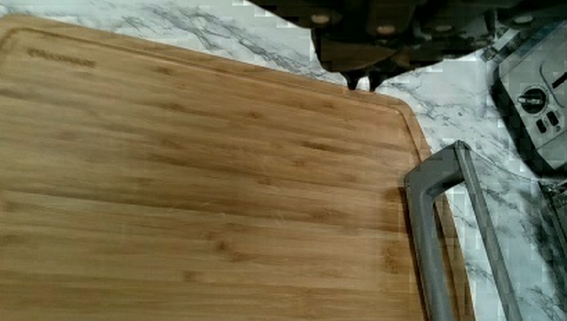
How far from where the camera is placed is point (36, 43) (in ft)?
1.128

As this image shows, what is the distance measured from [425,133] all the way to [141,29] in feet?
1.039

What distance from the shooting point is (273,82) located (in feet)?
1.348

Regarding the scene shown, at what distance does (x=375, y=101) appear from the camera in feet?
1.476

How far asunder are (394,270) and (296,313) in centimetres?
9.6

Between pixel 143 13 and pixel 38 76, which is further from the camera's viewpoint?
pixel 143 13

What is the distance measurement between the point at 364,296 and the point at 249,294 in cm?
9.1

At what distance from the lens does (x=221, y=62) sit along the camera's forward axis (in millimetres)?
401

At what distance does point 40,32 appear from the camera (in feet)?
1.152

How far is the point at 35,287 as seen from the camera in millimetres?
254

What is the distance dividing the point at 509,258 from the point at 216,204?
11.95 inches

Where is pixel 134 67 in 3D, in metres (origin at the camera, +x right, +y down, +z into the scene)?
(-0.126, -0.079, 0.363)

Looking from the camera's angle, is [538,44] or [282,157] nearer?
[282,157]

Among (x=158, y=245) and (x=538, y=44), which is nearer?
(x=158, y=245)

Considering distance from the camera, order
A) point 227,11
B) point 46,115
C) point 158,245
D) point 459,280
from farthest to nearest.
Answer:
point 227,11 → point 459,280 → point 46,115 → point 158,245

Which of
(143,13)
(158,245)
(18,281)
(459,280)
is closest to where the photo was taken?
(18,281)

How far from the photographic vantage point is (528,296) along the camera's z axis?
1.349ft

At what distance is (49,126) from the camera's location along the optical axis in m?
0.309

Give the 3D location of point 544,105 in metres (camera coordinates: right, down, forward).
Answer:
(0.297, -0.062, 0.483)

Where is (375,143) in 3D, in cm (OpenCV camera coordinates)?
(9.0, -1.7, 41.7)

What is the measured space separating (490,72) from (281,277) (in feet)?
1.463

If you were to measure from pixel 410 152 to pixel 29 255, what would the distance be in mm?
333

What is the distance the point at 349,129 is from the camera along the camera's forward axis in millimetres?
414
